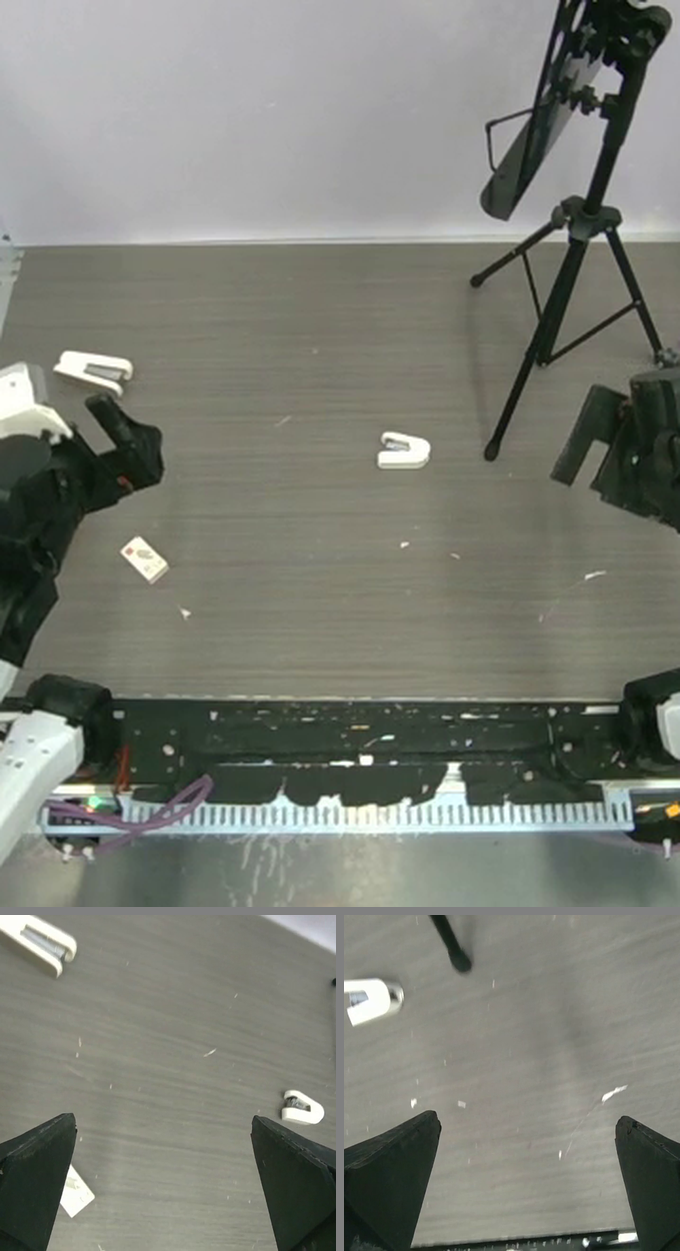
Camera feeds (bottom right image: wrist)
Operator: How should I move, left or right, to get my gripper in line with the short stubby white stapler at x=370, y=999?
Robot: Left
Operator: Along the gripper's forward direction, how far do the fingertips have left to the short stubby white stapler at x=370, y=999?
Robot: 19.2 cm
